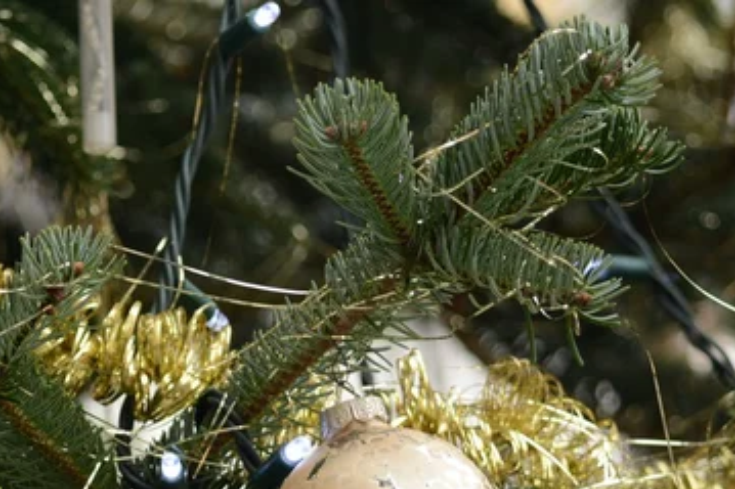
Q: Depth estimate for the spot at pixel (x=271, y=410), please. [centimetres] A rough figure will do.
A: 63 cm
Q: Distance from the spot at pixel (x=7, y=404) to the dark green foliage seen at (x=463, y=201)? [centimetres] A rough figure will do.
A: 12 cm
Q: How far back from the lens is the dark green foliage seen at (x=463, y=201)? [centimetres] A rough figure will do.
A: 58 cm
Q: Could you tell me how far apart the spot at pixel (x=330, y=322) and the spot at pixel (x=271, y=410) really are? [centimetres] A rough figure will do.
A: 4 cm
